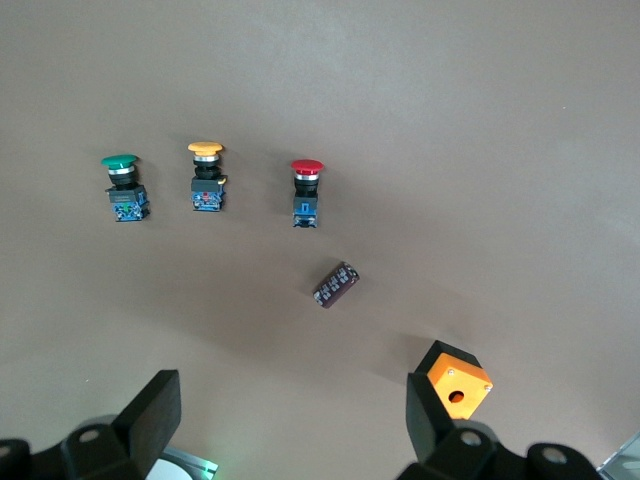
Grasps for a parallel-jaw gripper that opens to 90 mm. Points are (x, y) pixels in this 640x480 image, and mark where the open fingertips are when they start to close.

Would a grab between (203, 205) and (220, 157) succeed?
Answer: No

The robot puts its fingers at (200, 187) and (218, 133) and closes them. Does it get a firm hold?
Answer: No

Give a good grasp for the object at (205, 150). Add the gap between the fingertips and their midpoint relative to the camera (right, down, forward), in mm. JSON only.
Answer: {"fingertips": [[188, 175], [235, 175]], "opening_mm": 59, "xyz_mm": [-137, -82, 478]}

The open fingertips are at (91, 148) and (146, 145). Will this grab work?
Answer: No

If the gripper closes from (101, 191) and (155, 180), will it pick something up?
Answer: Yes

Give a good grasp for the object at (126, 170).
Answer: [[99, 190], [157, 182]]

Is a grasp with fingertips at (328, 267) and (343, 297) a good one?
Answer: Yes

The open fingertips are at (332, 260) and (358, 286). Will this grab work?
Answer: Yes

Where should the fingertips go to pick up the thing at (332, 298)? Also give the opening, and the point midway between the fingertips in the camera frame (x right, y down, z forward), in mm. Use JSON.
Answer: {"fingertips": [[322, 271], [348, 293]], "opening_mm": 48, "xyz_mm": [18, 56, 528]}

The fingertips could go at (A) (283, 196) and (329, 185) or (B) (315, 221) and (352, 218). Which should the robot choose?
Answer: A

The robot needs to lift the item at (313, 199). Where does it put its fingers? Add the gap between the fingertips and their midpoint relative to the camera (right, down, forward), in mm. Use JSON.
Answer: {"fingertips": [[287, 192], [325, 191]], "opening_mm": 48, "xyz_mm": [-20, -62, 484]}

